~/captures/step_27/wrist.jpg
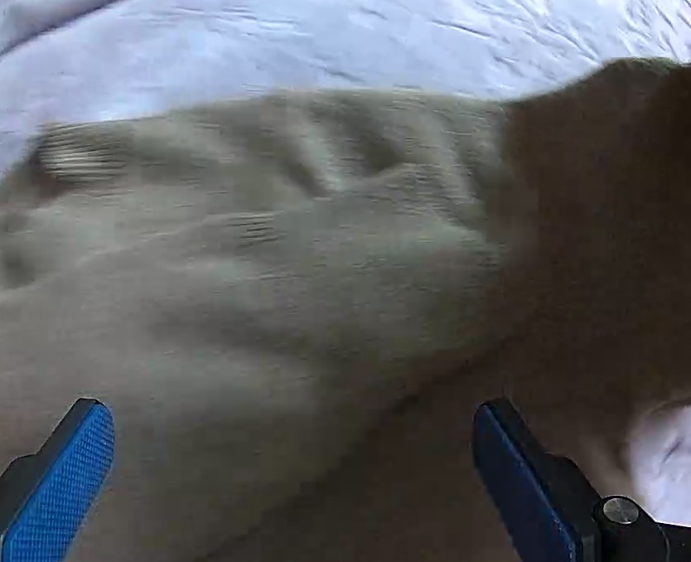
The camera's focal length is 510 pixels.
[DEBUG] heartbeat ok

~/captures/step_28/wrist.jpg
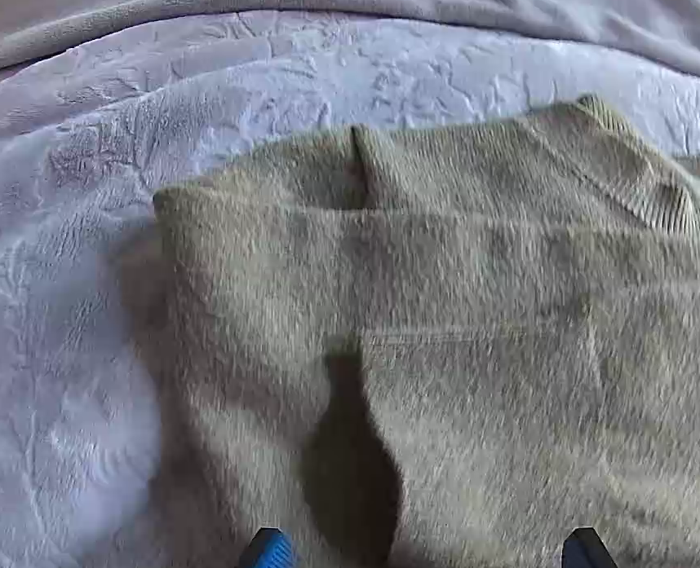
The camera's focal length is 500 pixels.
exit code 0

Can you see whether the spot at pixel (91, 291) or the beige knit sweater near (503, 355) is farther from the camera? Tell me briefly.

The spot at pixel (91, 291), by depth.

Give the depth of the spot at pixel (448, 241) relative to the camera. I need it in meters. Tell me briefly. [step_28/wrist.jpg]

0.164 metres, roughly.

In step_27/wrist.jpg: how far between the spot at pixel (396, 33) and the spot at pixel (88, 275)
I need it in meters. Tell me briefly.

About 0.180 metres, straight-line.

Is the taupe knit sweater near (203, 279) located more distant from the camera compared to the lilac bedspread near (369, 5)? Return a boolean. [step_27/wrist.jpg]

false

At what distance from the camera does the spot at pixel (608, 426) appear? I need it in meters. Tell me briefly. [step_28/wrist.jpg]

0.141 metres or so.

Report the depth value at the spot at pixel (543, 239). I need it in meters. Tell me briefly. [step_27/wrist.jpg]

Depth: 0.182 metres.

